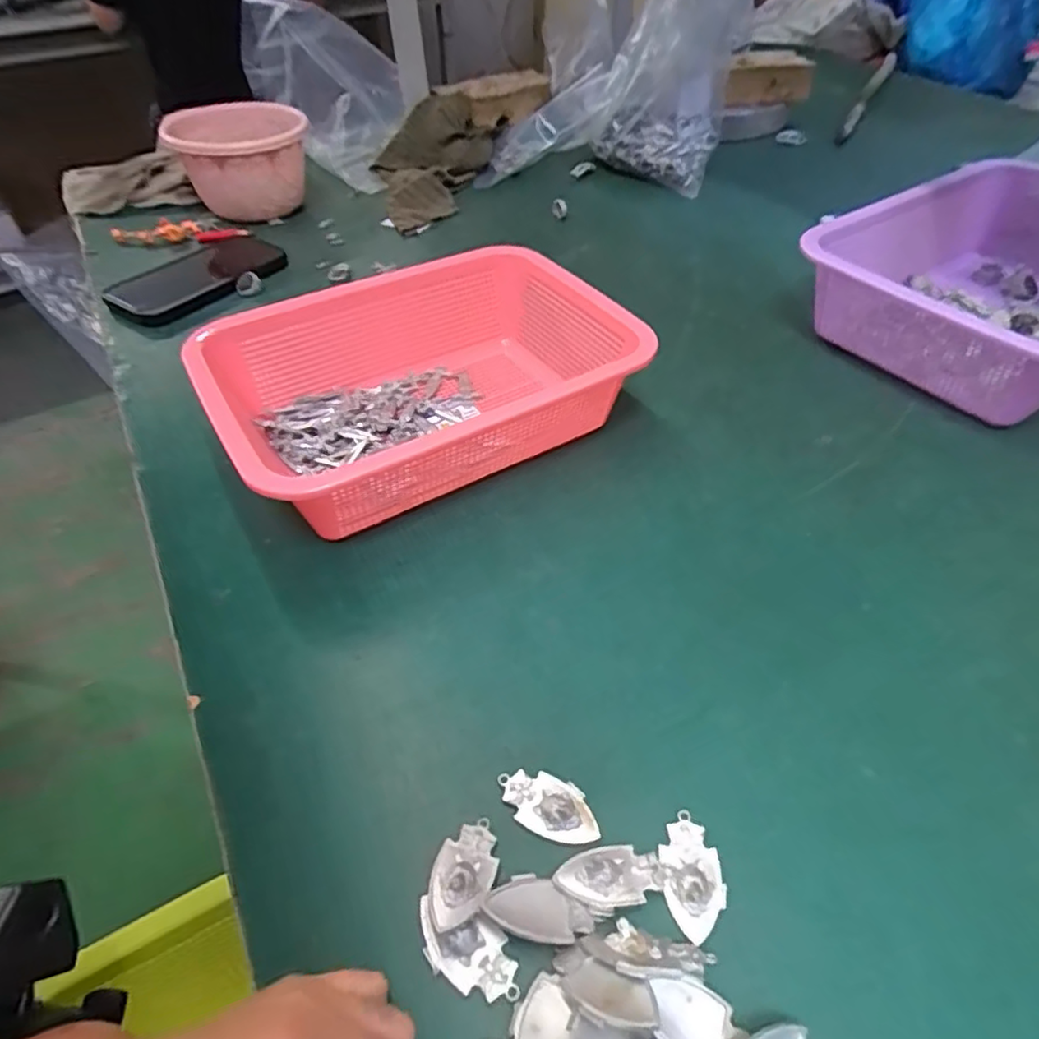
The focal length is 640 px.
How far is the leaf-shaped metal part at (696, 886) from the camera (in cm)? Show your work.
Edge pixels: (677, 815), (709, 937)
Real size ≈ 5.1 cm
Size in pixels = √((709 − 677)² + (937 − 815)²) = 126 px
Depth = focal length × real size / size in pixels = 640 × 5.1 / 126 = 25.9 cm
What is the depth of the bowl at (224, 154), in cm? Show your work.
Edge pixels: (157, 132), (306, 132)
Real size ≈ 16.2 cm
Size in pixels = 306 − 157 = 149 px
Depth = focal length × real size / size in pixels = 640 × 16.2 / 149 = 69.6 cm
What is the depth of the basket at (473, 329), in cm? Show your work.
Edge pixels: (237, 472), (626, 308)
Real size ≈ 29.2 cm
Size in pixels = √((626 − 237)² + (472 − 308)²) = 422 px
Depth = focal length × real size / size in pixels = 640 × 29.2 / 422 = 44.3 cm
